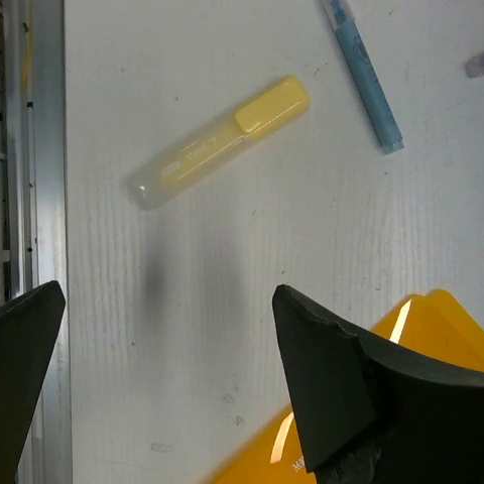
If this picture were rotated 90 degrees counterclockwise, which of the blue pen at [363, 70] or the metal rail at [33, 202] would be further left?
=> The blue pen
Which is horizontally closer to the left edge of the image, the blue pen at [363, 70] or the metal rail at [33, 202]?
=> The metal rail
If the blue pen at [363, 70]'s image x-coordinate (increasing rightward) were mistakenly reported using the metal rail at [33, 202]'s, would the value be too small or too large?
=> Too small
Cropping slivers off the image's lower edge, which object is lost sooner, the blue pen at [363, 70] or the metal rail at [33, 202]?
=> The metal rail
